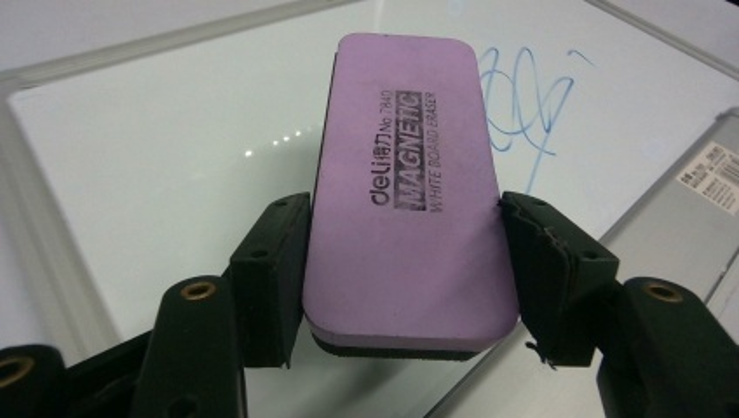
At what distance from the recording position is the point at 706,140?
0.763ft

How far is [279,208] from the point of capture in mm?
93

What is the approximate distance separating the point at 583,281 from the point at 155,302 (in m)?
0.139

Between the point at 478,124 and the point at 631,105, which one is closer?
the point at 478,124

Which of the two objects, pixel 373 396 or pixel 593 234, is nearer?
pixel 373 396

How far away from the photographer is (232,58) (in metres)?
0.227

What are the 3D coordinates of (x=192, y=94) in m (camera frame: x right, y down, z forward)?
(-0.096, -0.062, 0.204)

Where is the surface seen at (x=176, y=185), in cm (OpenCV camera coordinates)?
(-8.7, -1.1, 17.0)

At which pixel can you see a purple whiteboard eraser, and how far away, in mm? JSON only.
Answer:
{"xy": [403, 187], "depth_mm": 99}

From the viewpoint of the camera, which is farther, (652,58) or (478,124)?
(652,58)

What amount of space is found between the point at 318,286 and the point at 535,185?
0.502 ft

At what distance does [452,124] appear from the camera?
0.113 metres

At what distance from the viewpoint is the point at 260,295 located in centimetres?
7.0

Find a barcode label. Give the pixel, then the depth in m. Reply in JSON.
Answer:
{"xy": [718, 178], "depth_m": 0.209}

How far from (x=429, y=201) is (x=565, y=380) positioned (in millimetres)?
98

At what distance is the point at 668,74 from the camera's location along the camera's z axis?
0.288 m

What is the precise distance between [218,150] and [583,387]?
0.610 feet

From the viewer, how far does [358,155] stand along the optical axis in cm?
10.3

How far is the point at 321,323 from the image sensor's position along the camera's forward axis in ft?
0.267

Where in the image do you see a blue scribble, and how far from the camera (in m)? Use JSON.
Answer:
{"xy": [522, 100], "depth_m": 0.241}
